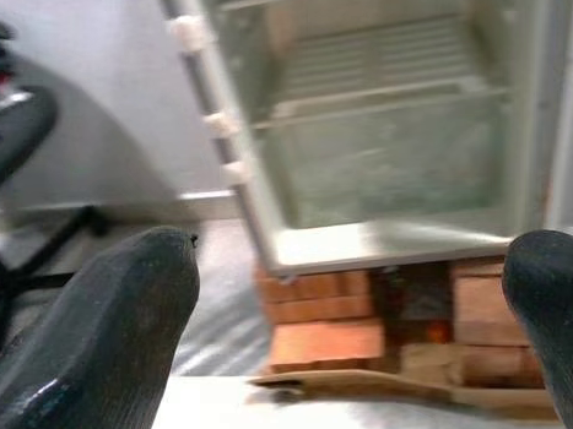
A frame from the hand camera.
greater camera distance (the spot at pixel 271,359, the spot at pixel 194,22) - the spot at pixel 271,359
nearer item, the spot at pixel 243,365 vs the spot at pixel 264,140 - the spot at pixel 264,140
deeper object, the spot at pixel 539,266 vs the spot at pixel 17,139 - the spot at pixel 17,139
depth reading for the spot at pixel 514,213 - 77.2cm
